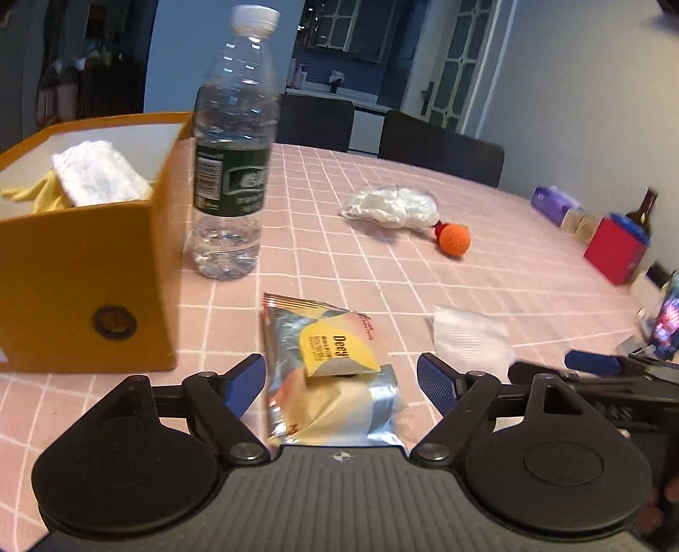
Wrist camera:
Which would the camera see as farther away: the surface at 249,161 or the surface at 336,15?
the surface at 336,15

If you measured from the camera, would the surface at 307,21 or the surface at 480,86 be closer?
the surface at 480,86

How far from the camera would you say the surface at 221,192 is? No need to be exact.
roughly 0.21 m

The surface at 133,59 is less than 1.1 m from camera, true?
no

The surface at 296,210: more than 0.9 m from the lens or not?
no

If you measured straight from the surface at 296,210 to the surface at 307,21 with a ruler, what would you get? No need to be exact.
roughly 2.25 m

